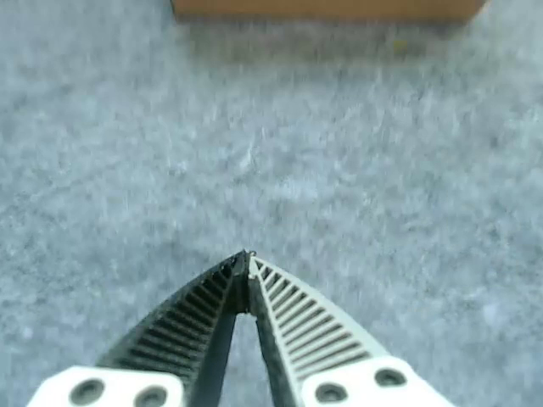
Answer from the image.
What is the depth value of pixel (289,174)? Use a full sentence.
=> Looking through the camera, pixel (289,174) is about 160 millimeters away.
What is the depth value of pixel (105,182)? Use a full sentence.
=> Looking through the camera, pixel (105,182) is about 158 millimeters away.
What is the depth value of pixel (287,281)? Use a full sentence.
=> Looking through the camera, pixel (287,281) is about 111 millimeters away.
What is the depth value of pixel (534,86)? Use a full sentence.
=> Looking through the camera, pixel (534,86) is about 175 millimeters away.
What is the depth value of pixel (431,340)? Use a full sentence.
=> Looking through the camera, pixel (431,340) is about 143 millimeters away.
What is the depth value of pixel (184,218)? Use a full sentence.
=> Looking through the camera, pixel (184,218) is about 154 millimeters away.
